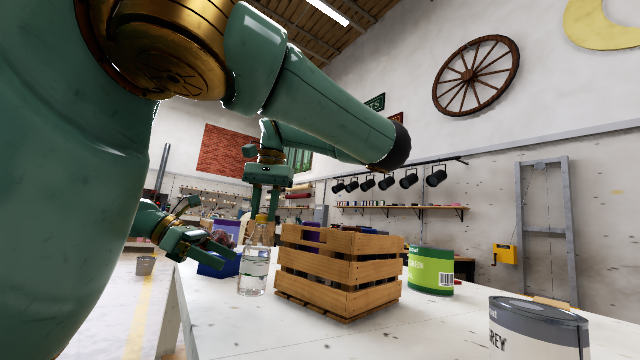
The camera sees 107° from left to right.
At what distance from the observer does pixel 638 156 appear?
217.1 centimetres

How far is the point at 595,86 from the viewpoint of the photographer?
8.170 feet

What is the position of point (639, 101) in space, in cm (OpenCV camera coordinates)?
(296.3, -72.8, 222.8)

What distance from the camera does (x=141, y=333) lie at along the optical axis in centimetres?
208.9

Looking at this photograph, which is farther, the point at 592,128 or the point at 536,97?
the point at 536,97

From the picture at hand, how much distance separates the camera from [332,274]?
0.561 meters

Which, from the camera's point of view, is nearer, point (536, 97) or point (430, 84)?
point (536, 97)

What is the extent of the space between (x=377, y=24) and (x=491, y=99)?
3.886 metres

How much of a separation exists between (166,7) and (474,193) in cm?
381.3

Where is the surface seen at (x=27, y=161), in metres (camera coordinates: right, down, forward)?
(-0.203, -0.013, 0.167)

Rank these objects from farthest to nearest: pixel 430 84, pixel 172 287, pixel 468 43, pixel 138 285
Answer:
pixel 430 84
pixel 468 43
pixel 138 285
pixel 172 287

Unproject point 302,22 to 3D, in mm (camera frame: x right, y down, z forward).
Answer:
(-453, -4075, 6217)

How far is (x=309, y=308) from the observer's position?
58.2cm

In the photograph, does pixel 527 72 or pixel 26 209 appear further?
pixel 527 72

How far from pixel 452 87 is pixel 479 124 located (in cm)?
78.4

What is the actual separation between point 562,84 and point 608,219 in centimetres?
152.3

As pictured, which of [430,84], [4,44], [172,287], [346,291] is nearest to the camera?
[4,44]

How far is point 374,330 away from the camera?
0.511 m

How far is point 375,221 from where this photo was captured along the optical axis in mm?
4676

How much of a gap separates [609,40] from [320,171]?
5.360m

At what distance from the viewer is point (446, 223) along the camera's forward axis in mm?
3509

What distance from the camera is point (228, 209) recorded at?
32.855ft

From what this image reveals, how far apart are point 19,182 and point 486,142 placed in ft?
13.120
